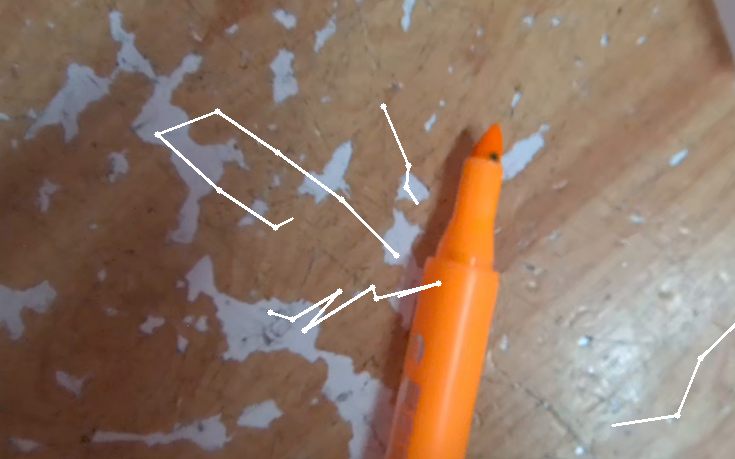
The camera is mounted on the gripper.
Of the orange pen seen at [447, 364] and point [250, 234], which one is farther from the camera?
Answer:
I think point [250, 234].
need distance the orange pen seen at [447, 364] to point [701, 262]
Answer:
Somewhere around 60 mm.
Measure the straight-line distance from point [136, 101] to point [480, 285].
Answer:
83 mm or so.
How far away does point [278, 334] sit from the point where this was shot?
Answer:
Depth: 101 mm.
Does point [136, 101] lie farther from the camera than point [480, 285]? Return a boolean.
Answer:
true
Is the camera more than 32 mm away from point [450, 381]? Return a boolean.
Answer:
true
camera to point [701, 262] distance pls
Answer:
I'd estimate 91 mm.
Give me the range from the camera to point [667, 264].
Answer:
I'd estimate 92 mm.
